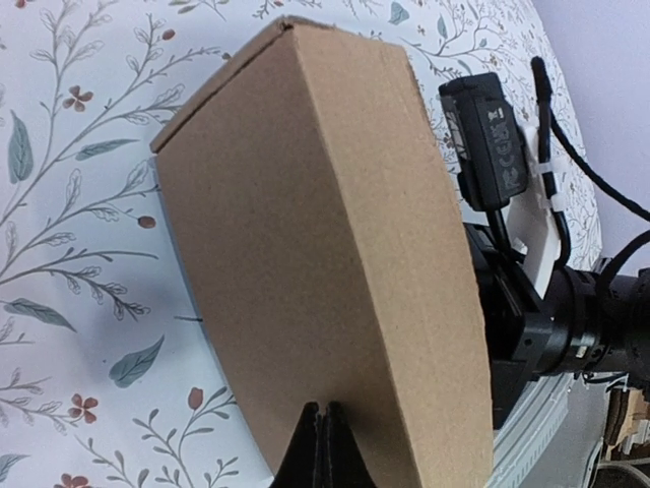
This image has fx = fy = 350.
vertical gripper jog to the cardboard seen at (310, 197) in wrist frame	61mm up
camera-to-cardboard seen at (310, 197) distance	83mm
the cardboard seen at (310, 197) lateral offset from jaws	3mm left
